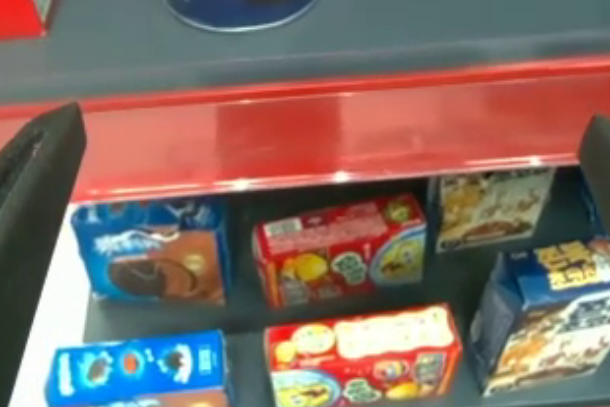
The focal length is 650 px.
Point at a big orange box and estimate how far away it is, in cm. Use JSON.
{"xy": [353, 360], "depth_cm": 46.6}
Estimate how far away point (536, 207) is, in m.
0.573
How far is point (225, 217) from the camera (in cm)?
54.0
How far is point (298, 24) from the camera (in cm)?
23.6
